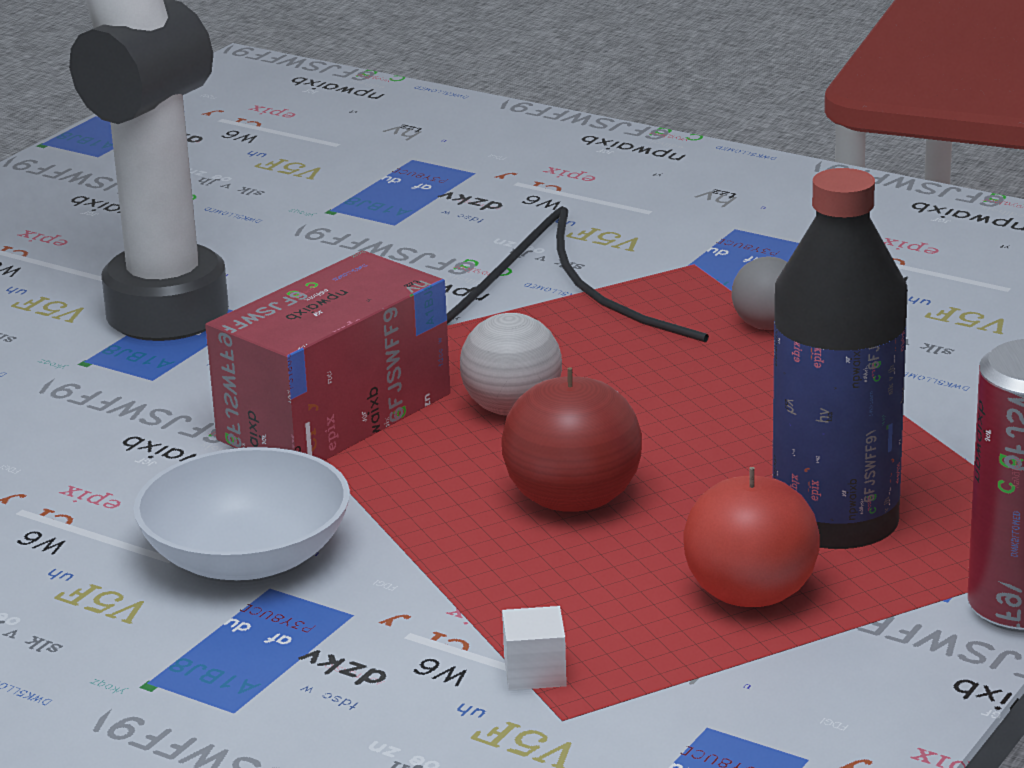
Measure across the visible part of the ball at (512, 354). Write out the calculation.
Actual span ≈ 5.5 cm
Opposite edges: (466, 388), (548, 329)
Span in pixels = √((548 - 466)² + (388 - 329)²) = 101 px
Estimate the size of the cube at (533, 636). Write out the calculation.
Actual span ≈ 3.7 cm
Opposite edges: (531, 608), (537, 687)
Span in pixels = √((537 - 531)² + (687 - 608)²) = 79 px
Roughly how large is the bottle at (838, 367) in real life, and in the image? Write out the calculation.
Actual span ≈ 19.4 cm
Opposite edges: (833, 548), (845, 168)
Span in pixels = √((845 - 833)² + (548 - 168)²) = 380 px
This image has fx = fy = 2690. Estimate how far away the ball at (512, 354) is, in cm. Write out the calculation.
Depth = focal length × actual span / span in pixels = 2690 × 5.5 / 101 = 146.5 cm
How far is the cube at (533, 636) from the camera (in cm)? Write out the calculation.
Depth = focal length × actual span / span in pixels = 2690 × 3.7 / 79 = 126.0 cm
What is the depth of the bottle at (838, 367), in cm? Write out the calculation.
Depth = focal length × actual span / span in pixels = 2690 × 19.4 / 380 = 137.3 cm
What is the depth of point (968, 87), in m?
2.495
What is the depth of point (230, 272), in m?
1.679
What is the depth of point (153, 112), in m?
1.543
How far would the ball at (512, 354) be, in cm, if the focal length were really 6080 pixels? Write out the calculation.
Depth = focal length × actual span / span in pixels = 6080 × 5.5 / 101 = 331.1 cm
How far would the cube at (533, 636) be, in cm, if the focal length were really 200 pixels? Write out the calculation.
Depth = focal length × actual span / span in pixels = 200 × 3.7 / 79 = 9.4 cm
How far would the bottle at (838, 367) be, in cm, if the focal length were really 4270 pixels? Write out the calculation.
Depth = focal length × actual span / span in pixels = 4270 × 19.4 / 380 = 218.0 cm
